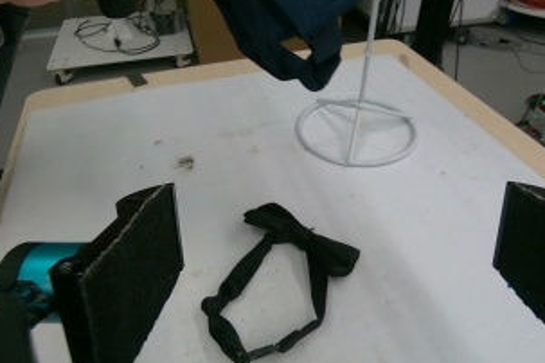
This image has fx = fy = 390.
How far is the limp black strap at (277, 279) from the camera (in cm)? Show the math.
Real size ≈ 11.3 cm
Opposite edges: (232, 359), (306, 229)
Size in pixels = √((306 − 232)² + (359 − 229)²) = 150 px
Depth = focal length × real size ÷ size in pixels = 390 × 11.3 ÷ 150 = 29.4 cm
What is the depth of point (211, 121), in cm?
46.7
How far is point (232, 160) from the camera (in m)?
0.411
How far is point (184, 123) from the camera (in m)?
0.464
